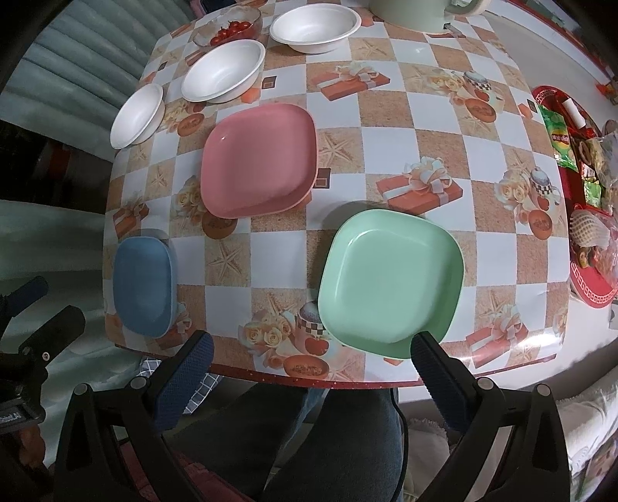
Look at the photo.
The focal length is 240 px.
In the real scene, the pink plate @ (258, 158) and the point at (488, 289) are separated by 31.8 centimeters, point to point.
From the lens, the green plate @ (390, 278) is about 24.0 centimeters away.
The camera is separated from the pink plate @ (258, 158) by 26.4 centimeters.
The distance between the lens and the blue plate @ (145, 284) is 29.0 centimeters.
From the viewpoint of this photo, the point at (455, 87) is 21.4 centimeters away.
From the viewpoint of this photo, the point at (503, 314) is 21.7 centimeters away.
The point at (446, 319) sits 21.2 centimeters from the camera.
